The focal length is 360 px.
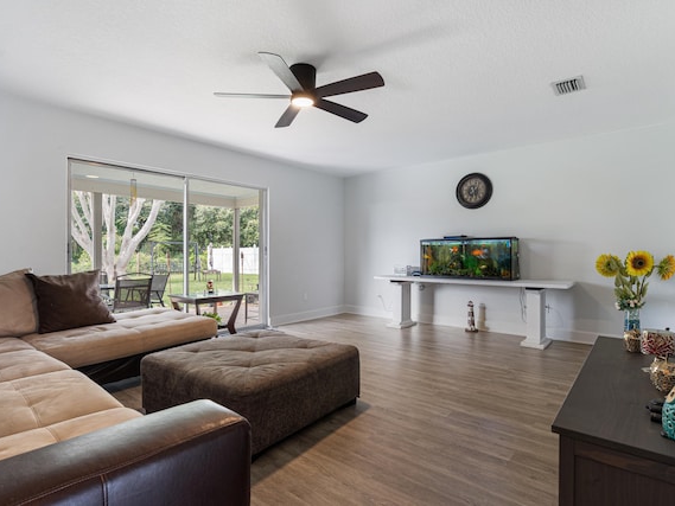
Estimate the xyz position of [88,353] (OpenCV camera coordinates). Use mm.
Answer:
(-1784, 721, 2600)

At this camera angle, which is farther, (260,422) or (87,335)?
(87,335)

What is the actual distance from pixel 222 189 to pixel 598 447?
496 centimetres

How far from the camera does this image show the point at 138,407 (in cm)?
259

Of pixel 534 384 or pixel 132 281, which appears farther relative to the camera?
pixel 132 281

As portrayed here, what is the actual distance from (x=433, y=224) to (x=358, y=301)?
196cm

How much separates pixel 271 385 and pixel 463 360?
238 centimetres

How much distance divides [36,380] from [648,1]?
3.76 meters

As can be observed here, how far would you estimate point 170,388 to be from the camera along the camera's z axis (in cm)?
220

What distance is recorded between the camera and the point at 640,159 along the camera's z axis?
4.14 meters

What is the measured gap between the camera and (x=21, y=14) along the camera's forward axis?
2.13m

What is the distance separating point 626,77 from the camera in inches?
115

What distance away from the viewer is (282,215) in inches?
225

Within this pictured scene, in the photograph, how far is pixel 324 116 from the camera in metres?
3.72

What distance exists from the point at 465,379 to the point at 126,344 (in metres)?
2.79

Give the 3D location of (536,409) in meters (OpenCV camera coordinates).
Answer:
(1.38, 1.09, 2.54)

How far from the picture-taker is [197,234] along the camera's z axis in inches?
190

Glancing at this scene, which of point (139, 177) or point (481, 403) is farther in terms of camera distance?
point (139, 177)

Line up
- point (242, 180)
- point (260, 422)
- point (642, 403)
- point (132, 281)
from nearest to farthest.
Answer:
point (642, 403)
point (260, 422)
point (132, 281)
point (242, 180)

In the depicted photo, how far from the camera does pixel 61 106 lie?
3472mm

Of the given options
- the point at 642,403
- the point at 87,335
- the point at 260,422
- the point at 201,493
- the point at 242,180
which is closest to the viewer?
the point at 201,493

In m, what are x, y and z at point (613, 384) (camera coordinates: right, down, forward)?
(1.02, 0.48, 1.35)

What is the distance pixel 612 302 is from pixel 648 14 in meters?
3.20
